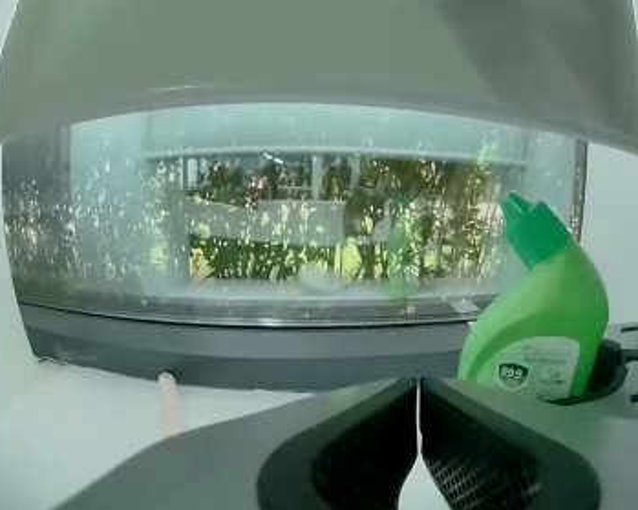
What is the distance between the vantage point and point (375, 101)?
0.620 ft

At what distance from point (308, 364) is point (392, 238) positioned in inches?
10.39

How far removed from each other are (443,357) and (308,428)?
0.29m

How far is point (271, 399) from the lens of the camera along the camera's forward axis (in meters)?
0.34

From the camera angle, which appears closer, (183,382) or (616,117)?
(616,117)

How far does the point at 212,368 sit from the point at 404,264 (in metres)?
0.34

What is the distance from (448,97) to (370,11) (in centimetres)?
9.1

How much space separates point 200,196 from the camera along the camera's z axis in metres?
0.53

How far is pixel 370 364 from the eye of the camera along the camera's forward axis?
322 mm

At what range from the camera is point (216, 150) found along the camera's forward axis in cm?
50.4

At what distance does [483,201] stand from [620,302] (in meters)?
0.29

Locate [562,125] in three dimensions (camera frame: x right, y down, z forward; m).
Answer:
(0.202, -0.118, 0.162)

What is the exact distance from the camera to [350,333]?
1.249ft

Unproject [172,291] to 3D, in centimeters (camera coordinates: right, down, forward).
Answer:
(-28.8, 7.0, 55.3)

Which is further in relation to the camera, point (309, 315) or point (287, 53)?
point (309, 315)

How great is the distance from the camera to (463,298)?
1.440 ft

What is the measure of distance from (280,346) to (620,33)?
54.8cm

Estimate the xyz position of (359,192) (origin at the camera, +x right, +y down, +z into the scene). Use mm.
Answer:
(67, -110, 481)

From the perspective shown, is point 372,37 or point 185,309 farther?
point 185,309

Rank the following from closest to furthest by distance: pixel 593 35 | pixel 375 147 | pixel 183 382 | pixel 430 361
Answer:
1. pixel 593 35
2. pixel 430 361
3. pixel 183 382
4. pixel 375 147

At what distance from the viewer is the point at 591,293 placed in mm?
92

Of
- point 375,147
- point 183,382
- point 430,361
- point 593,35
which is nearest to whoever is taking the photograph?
point 593,35

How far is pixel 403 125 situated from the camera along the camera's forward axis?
1.420ft
